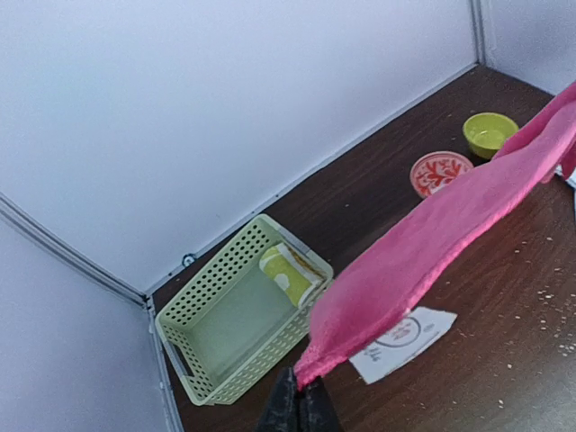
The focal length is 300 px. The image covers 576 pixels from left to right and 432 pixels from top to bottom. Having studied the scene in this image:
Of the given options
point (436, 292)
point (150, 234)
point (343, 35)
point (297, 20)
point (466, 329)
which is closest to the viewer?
point (466, 329)

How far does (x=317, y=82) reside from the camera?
0.593 m

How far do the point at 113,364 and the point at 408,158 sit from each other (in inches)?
29.29

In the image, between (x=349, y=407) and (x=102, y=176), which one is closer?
(x=349, y=407)

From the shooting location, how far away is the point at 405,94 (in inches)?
27.59

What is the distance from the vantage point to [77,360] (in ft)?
1.353

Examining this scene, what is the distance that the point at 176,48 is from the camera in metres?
0.441

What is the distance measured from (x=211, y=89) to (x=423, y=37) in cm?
53.7

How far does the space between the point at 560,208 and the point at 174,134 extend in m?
0.726

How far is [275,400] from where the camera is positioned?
0.235 ft

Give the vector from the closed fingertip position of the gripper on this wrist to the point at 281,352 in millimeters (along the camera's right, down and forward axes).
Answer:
(-24, 147, 356)

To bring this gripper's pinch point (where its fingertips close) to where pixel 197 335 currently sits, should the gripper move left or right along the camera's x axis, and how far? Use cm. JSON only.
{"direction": "left", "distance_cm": 19.6}

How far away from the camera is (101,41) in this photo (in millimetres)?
372

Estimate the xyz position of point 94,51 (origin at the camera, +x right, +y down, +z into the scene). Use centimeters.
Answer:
(-34.0, -29.4, 37.7)

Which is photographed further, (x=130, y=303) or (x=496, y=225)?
(x=130, y=303)

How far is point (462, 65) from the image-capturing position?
0.717m

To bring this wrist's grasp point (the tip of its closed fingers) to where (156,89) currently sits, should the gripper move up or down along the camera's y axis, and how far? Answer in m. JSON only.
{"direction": "up", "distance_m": 0.297}

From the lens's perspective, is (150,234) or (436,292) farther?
(150,234)

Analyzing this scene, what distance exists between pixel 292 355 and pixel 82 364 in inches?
15.28

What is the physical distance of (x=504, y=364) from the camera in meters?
0.317

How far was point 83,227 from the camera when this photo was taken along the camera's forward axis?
1.787 feet

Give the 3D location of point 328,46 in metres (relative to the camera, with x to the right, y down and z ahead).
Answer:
(0.069, -0.371, 0.552)

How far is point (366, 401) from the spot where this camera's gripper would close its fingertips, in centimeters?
35.5

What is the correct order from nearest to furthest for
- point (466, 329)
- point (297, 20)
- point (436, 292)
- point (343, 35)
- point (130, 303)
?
point (466, 329)
point (436, 292)
point (297, 20)
point (343, 35)
point (130, 303)

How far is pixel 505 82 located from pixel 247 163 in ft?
2.316

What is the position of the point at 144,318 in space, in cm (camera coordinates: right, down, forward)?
(-39.2, 24.1, 69.4)

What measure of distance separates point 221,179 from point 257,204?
0.380 ft
